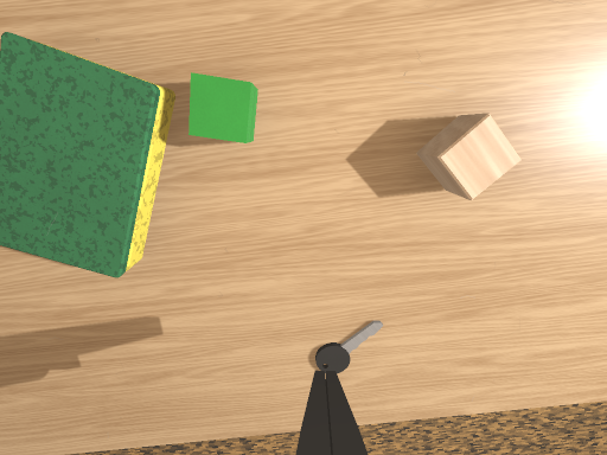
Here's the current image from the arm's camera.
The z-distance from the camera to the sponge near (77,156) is fourteen centimetres.
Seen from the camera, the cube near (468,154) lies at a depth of fourteen centimetres.
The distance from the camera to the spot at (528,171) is seventeen centimetres.
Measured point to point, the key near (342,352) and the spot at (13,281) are twenty-one centimetres apart.
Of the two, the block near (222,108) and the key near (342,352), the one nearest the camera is the block.
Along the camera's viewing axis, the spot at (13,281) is nineteen centimetres out.
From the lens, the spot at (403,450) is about one hundred fifty-one centimetres away.
